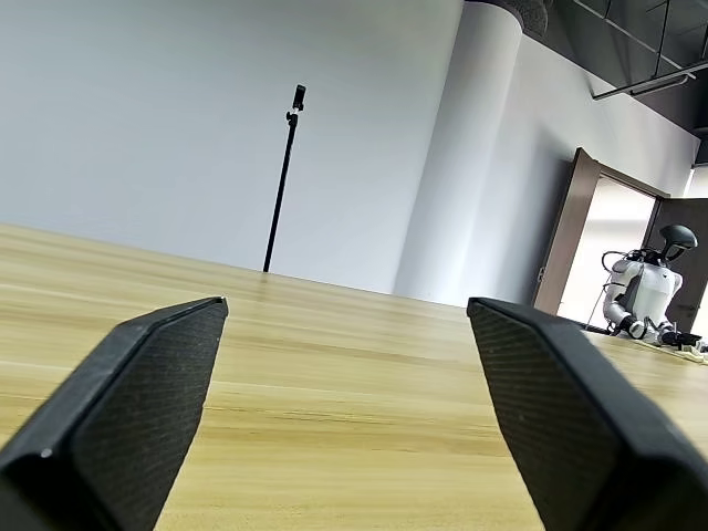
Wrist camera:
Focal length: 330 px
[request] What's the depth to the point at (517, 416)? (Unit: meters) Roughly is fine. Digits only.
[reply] 0.08
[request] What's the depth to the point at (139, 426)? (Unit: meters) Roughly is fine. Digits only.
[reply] 0.06
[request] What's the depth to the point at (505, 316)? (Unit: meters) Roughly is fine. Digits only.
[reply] 0.08
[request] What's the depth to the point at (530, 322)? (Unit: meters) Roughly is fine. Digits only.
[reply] 0.07
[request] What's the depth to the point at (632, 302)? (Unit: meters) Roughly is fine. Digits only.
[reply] 1.28
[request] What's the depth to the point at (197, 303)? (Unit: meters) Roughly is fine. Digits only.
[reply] 0.09
